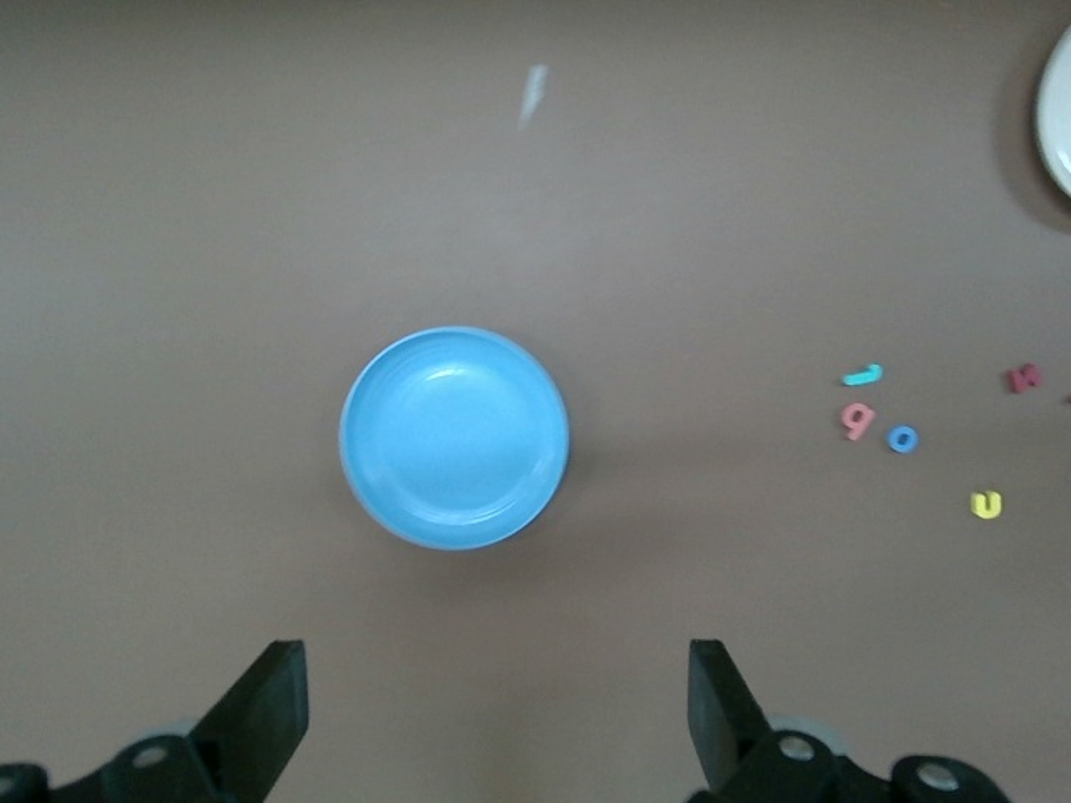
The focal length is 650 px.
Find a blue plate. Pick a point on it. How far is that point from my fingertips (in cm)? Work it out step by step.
Where the fingertips would meet: at (500, 653), depth ≈ 16.4 cm
Blue plate: at (456, 425), depth ≈ 58.1 cm
Forward = object depth − fingertip depth = 58.1 − 16.4 = 41.7 cm
Right of the fingertips ≈ -6.5 cm
Down from the fingertips ≈ -4.7 cm
Distance = √(forward² + right² + down²) = √(41.7² + (-6.5)² + (-4.7)²) = 42.5 cm
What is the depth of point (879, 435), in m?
0.603
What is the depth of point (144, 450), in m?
0.583
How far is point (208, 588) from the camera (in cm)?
60.1
